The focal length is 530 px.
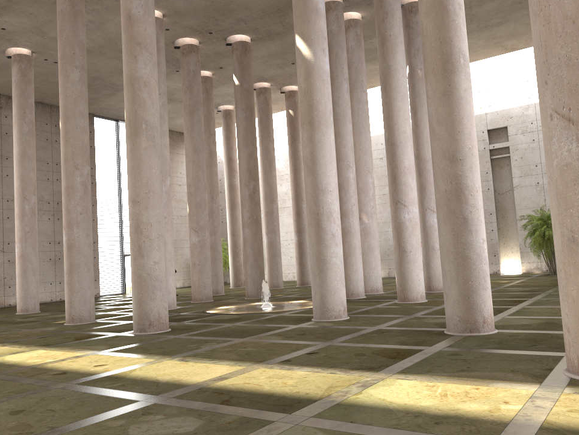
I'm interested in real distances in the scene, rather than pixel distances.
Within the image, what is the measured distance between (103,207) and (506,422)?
97.1ft

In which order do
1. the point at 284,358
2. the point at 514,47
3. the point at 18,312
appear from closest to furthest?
the point at 284,358
the point at 18,312
the point at 514,47

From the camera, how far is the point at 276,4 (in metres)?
19.0

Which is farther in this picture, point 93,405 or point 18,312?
point 18,312

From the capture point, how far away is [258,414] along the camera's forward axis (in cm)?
514

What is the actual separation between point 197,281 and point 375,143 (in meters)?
14.9

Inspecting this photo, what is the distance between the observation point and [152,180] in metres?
12.3

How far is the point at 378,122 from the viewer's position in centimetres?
3086

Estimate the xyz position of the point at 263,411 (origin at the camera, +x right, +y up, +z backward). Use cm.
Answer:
(-25, -189, -525)

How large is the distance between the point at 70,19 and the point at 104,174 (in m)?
16.4

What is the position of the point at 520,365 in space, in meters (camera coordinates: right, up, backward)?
(2.79, -1.79, -6.49)

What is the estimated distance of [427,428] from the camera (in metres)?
4.43

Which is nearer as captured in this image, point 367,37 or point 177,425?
point 177,425

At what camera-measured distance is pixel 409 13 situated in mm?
19056

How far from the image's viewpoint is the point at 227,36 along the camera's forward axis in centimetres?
2144

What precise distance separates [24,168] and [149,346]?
14.1m

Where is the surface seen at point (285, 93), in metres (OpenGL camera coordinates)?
(-0.22, 6.59, -28.46)

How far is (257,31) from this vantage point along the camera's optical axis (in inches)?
833

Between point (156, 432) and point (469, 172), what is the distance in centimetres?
669

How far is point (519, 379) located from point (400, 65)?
459 inches

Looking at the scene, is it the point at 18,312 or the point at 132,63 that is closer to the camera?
the point at 132,63

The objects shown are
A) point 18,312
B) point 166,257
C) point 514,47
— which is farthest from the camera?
point 514,47

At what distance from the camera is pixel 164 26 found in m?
20.2
